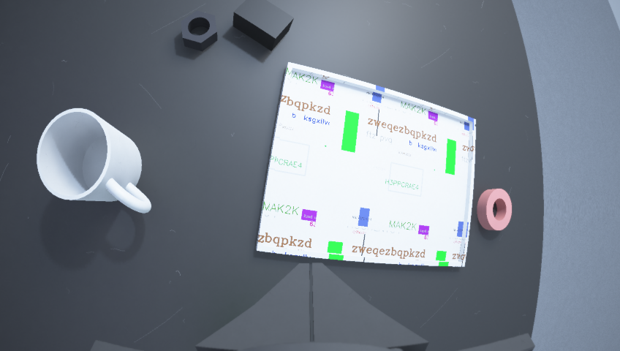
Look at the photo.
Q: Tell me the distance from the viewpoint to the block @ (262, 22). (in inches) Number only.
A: 12.0
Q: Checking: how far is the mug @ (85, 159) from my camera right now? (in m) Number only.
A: 0.269
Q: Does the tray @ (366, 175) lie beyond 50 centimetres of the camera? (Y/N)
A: N
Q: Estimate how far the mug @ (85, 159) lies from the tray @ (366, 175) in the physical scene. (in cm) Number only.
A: 31.4
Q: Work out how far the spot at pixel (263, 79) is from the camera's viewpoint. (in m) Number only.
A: 0.331
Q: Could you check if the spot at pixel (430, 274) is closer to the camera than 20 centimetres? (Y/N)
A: N
